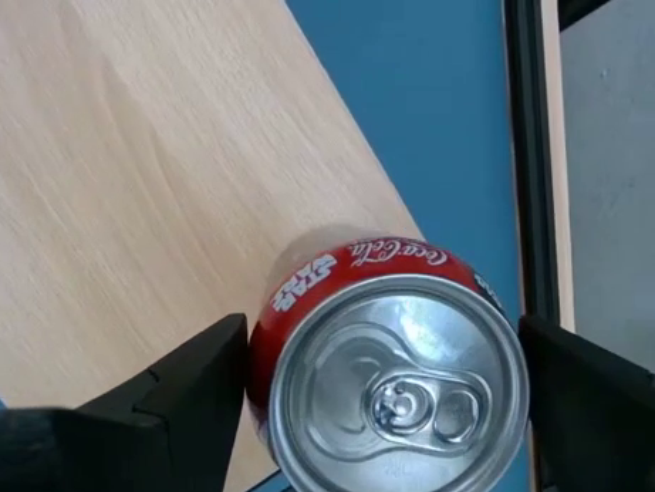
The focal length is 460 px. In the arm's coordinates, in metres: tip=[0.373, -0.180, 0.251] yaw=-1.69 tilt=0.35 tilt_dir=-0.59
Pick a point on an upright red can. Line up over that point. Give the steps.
Upright red can: at (384, 361)
Spot straight below the gripper: (386, 336)
Gap right in the picture ≈ -0.006 m
Gap up in the picture ≈ -0.001 m
Picture right, in the arm's axes = (cos(yaw), sin(yaw)) = (cos(-1.69), sin(-1.69)) = (-0.119, -0.993)
Picture up, in the arm's axes = (-sin(yaw), cos(yaw)) = (0.993, -0.119)
Move = gap right * picture right + gap up * picture up = -0.006 * (-0.119, -0.993) + (-0.001) * (0.993, -0.119) = (0.000, 0.006) m
New position = tip + move = (0.373, -0.180) + (0.000, 0.006) = (0.373, -0.174) m
Distance to move = sqrt(0.000^2 + 0.006^2) = 0.006 m
Lined up before moving (within 0.02 m)? 0.006 < 0.02, so yes
